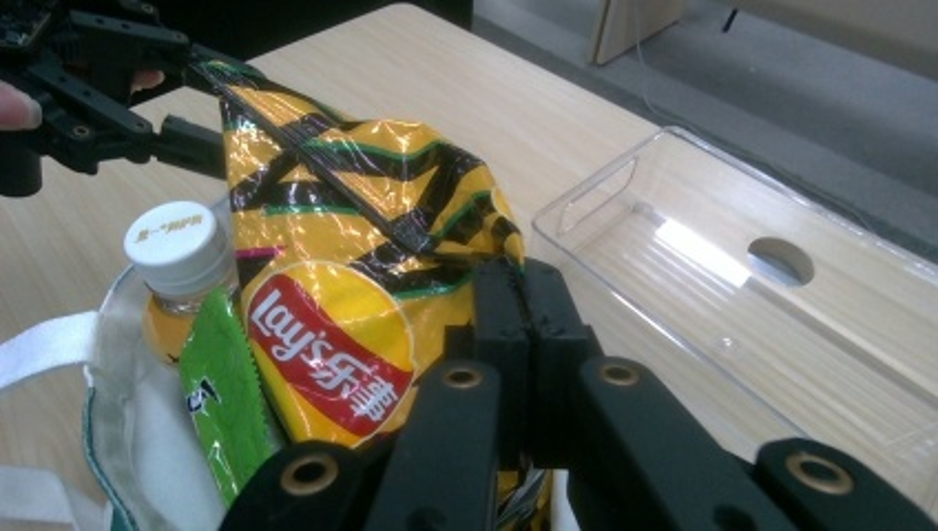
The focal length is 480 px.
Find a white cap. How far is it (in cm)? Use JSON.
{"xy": [171, 251], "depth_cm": 15.5}
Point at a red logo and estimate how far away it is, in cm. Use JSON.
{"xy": [326, 357], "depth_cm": 13.4}
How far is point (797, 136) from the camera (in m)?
1.517
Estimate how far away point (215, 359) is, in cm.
16.0
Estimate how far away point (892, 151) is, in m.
1.475
